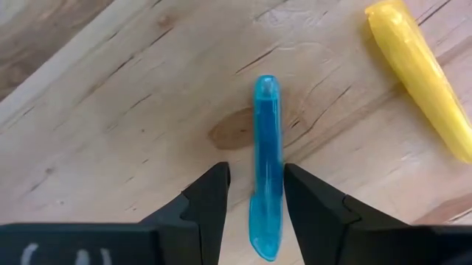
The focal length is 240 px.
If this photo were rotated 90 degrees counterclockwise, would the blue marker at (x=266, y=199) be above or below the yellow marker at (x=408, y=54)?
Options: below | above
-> below
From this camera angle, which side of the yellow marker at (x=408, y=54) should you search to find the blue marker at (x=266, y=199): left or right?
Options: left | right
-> left
